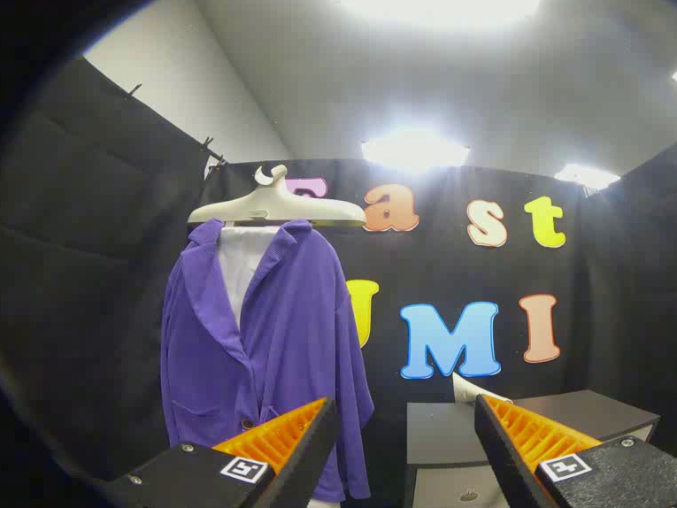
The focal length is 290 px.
If I'm looking through this camera, how far away is the grey cabinet at pixel 450,479?
[A] 274 mm [B] 433 mm
=> A
If I'm looking through this camera, how far away is the purple jacket at pixel 273,345?
[A] 145 mm [B] 245 mm [C] 86 mm [D] 412 mm
=> D
If I'm looking through this camera, how far away is point 480,187?
[A] 2230 mm [B] 1092 mm
=> B
